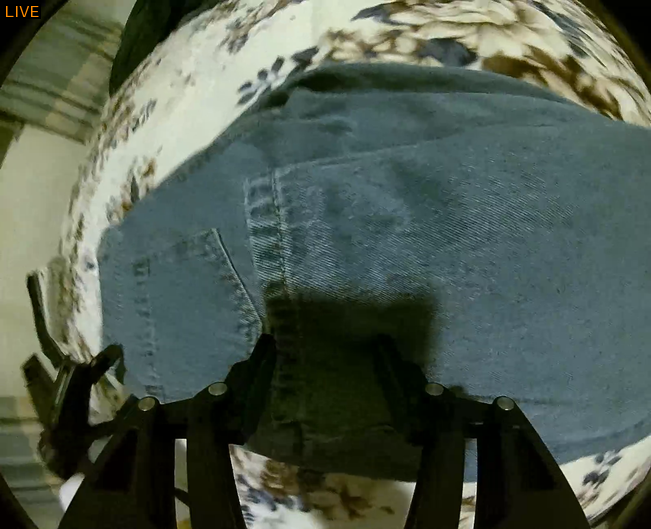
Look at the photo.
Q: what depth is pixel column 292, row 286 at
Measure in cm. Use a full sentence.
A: Pixel column 292, row 286 lies at roughly 11.7 cm from the camera.
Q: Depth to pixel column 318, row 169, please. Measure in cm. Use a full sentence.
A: In camera coordinates, pixel column 318, row 169 has a depth of 11.3 cm.
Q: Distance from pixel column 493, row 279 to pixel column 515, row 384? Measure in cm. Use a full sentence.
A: Going straight from pixel column 515, row 384 to pixel column 493, row 279 covers 5.0 cm.
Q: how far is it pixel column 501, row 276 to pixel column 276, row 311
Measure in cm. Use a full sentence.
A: Pixel column 501, row 276 and pixel column 276, row 311 are 10.5 cm apart.
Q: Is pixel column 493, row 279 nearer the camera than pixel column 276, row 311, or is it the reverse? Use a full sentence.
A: The nearer to the camera, of pixel column 493, row 279 and pixel column 276, row 311, is pixel column 493, row 279.
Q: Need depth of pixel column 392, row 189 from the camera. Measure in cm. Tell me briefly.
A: The depth at pixel column 392, row 189 is 10.0 cm.
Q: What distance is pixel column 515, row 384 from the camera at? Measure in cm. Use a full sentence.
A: Pixel column 515, row 384 appears at a camera distance of 8.1 cm.
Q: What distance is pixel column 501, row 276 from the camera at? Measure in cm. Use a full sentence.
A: From the viewpoint of this photo, pixel column 501, row 276 is 8.7 cm away.
